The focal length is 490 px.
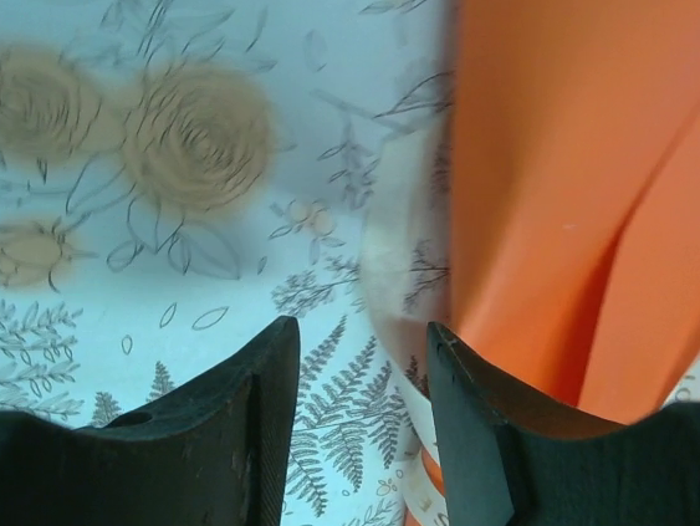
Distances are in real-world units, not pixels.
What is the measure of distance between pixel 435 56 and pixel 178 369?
138mm

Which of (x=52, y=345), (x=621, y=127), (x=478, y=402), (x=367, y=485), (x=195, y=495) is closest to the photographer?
(x=195, y=495)

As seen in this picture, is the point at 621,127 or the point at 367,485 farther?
the point at 367,485

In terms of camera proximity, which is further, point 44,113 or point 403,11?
point 403,11

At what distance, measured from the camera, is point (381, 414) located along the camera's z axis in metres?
0.22

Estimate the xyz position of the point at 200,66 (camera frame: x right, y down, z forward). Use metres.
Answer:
(-0.041, -0.054, 0.135)

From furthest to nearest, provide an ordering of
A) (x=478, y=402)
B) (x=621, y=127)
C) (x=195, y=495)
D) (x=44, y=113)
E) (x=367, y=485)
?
(x=367, y=485)
(x=621, y=127)
(x=44, y=113)
(x=478, y=402)
(x=195, y=495)

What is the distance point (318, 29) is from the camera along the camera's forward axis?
0.14 meters

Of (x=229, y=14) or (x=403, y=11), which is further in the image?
(x=403, y=11)

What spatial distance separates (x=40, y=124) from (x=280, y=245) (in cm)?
7.5

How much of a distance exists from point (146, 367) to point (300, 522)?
112 mm

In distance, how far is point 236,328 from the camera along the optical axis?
0.17 meters

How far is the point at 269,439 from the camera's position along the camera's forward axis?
10.7 cm

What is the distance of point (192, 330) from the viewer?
6.37 inches

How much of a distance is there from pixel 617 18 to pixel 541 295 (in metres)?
0.10

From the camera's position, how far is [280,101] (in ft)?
0.49

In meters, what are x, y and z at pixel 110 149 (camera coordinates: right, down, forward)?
(-0.065, -0.031, 0.132)

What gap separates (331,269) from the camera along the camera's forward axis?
17.8 centimetres

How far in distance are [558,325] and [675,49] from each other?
4.20 inches

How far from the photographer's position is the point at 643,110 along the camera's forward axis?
0.17 meters

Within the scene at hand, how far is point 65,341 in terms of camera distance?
0.475 feet

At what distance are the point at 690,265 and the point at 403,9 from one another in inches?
6.78

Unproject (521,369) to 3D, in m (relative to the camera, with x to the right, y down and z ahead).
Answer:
(0.071, 0.044, 0.200)
